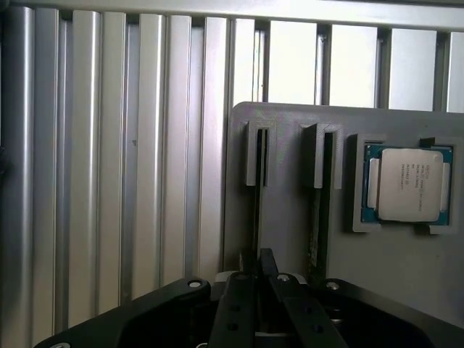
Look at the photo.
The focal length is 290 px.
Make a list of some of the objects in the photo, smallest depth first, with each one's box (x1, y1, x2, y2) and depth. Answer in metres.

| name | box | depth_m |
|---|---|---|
| silver CPU processor | [367, 148, 450, 223] | 0.163 |
| gray plastic tray | [224, 103, 464, 328] | 0.174 |

